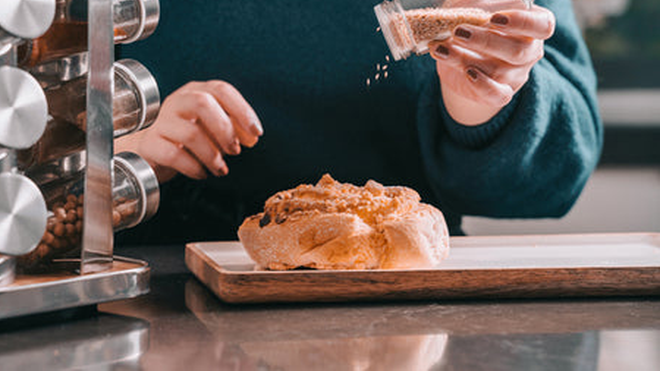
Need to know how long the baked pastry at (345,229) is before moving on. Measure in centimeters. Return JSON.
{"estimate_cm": 12.8}
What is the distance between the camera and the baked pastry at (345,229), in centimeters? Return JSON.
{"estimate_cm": 84.2}
